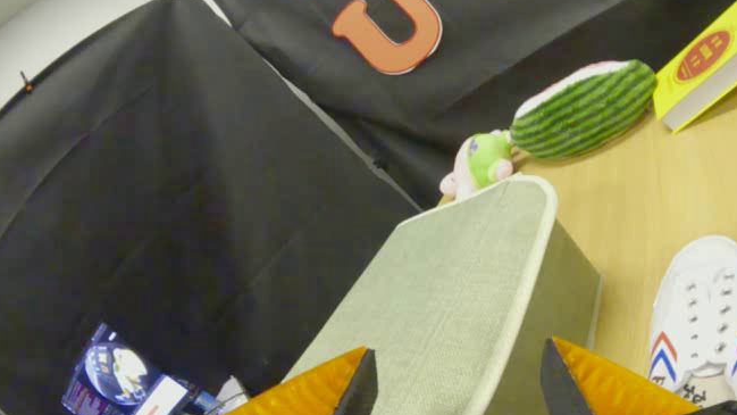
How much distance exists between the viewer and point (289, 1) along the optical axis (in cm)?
90.6

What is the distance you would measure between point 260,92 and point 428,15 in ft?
2.054

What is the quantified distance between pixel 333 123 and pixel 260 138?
24.7 centimetres

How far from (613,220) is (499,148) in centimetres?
32.1

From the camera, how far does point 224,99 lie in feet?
3.534

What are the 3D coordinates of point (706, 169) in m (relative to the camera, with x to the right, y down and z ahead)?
(0.404, -0.052, 0.300)

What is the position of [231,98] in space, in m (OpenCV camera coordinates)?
(-0.467, -0.392, 1.087)

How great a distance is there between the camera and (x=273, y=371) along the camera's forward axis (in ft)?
3.527

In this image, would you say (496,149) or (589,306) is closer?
(589,306)

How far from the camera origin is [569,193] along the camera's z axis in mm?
520

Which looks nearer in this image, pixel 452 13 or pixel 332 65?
pixel 452 13

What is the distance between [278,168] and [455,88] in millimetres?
608

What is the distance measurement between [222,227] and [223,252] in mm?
86

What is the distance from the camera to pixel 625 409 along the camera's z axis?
2.71 inches

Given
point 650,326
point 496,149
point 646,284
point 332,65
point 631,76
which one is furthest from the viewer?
point 332,65

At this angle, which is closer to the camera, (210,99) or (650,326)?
(650,326)

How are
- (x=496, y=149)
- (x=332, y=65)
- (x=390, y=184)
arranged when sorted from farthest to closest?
1. (x=390, y=184)
2. (x=332, y=65)
3. (x=496, y=149)

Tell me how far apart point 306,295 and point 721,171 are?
43.91 inches

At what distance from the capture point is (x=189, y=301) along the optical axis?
101.5 cm

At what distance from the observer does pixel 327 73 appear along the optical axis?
100.8 cm

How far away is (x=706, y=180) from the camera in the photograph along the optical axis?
0.291 m

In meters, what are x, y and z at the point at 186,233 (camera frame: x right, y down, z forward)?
(-0.569, 0.092, 1.025)

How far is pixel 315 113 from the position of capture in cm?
118.0
